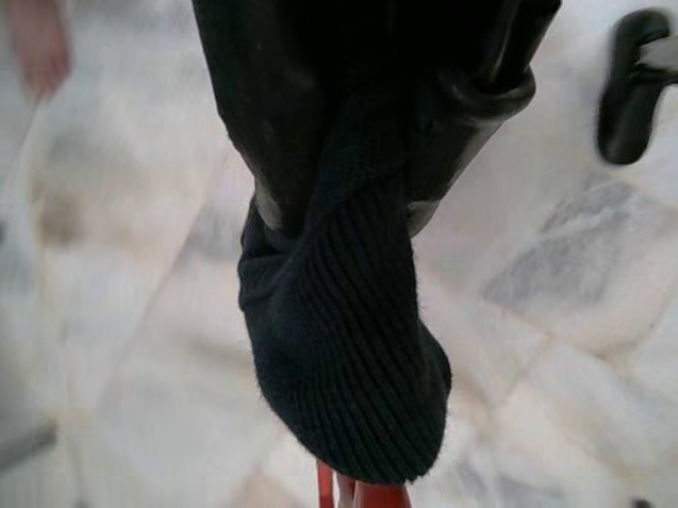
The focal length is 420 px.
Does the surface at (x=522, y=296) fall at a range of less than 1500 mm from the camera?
yes
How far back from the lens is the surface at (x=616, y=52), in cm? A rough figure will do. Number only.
54
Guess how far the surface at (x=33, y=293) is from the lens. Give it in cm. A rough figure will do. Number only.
80
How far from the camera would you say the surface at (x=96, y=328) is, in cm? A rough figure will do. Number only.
78
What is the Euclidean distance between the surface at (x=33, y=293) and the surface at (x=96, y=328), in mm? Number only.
144
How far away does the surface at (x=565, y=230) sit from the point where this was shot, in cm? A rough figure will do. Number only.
60
